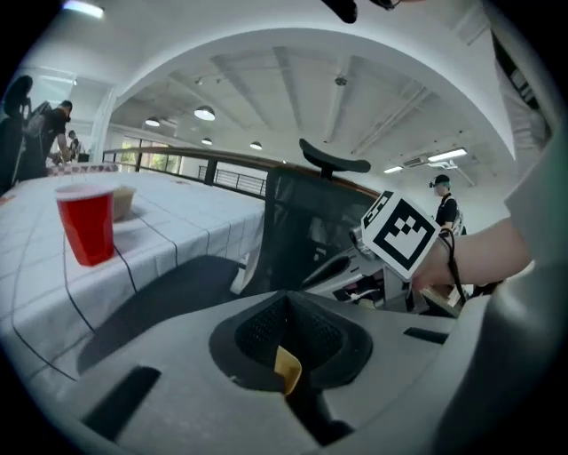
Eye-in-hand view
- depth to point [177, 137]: 4.02 m
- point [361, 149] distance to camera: 4.80 m
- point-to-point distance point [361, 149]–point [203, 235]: 6.60 m
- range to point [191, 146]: 5.07 m
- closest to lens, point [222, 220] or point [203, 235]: point [203, 235]
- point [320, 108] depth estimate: 3.43 m
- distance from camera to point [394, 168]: 4.43 m
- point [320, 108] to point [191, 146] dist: 5.85 m
